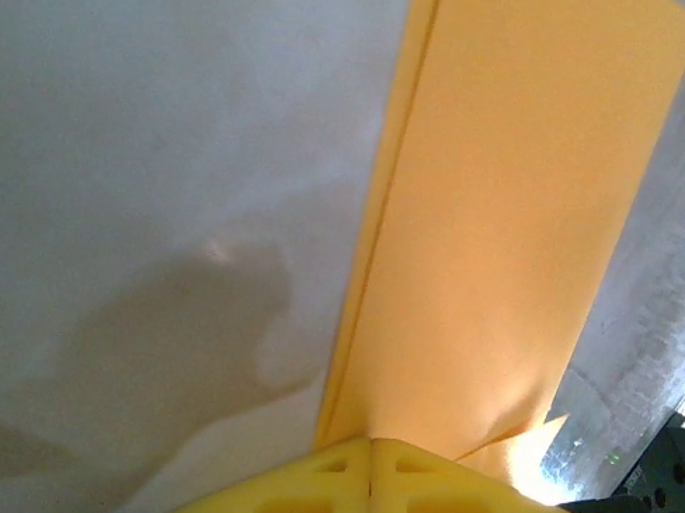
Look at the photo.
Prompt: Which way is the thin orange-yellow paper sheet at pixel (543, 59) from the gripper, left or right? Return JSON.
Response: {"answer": "right"}

